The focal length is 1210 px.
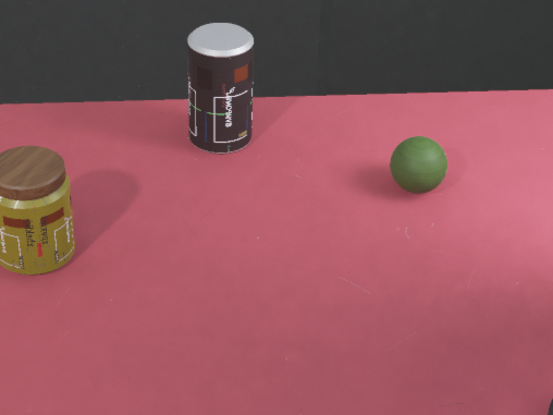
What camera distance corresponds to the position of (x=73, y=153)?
4.095 feet

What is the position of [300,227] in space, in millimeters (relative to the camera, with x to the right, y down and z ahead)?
(23, 19, 1159)

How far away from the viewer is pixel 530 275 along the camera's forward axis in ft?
3.649

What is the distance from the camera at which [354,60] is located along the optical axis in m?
2.360

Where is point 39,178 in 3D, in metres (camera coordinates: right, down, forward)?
(-0.204, -0.025, 1.040)

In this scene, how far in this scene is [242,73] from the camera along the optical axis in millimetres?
1202

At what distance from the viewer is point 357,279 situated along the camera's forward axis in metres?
1.099

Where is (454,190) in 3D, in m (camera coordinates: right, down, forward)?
(0.178, -0.017, 1.216)

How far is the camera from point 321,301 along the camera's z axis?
107.4 cm

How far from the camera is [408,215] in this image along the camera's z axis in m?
1.180

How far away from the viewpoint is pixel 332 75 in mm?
2376

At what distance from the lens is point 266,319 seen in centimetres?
105.2
